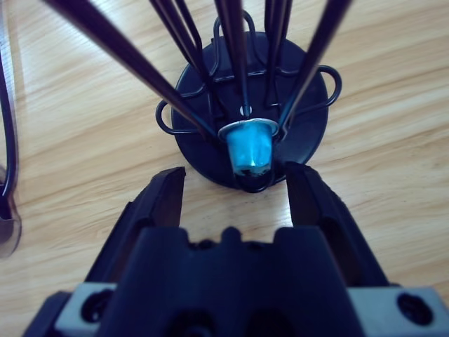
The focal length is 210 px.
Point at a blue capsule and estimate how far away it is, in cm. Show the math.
Position in the image: (248, 149)
Opposite edges: (245, 176), (248, 119)
Size in pixels = √((248 - 245)² + (176 - 119)²) = 57 px
Actual size ≈ 3.0 cm
Depth = focal length · actual size / size in pixels = 210 · 3.0 / 57 = 11.1 cm
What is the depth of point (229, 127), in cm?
11.5
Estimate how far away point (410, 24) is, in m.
0.14
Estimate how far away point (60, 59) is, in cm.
17.4
